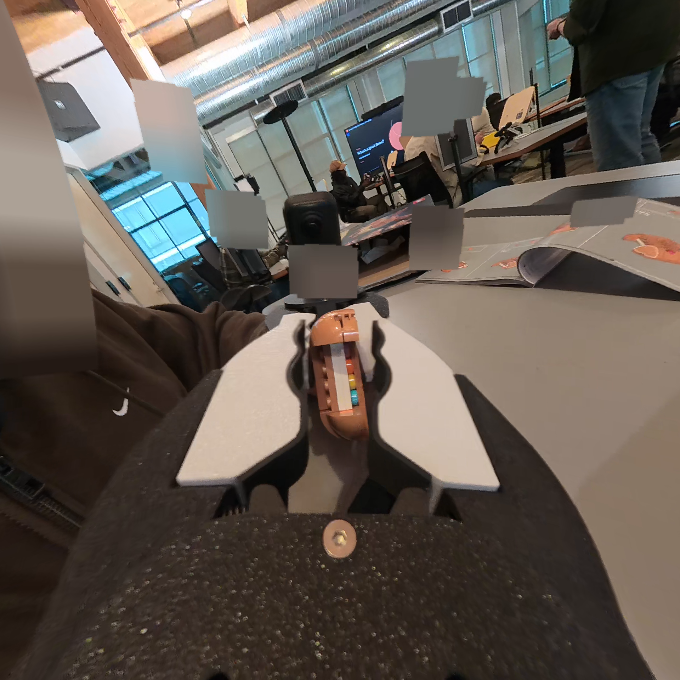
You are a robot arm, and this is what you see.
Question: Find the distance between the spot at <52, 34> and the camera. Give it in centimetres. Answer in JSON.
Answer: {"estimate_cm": 259.7}

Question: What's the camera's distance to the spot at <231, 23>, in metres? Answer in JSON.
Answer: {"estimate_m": 3.816}

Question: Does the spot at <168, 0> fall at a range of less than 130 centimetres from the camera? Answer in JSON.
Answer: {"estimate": false}

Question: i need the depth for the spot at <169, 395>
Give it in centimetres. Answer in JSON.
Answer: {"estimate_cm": 28.1}

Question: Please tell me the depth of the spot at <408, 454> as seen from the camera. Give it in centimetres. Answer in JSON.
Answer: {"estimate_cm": 6.8}

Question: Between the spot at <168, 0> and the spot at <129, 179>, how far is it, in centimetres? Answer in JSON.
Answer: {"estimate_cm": 206.9}

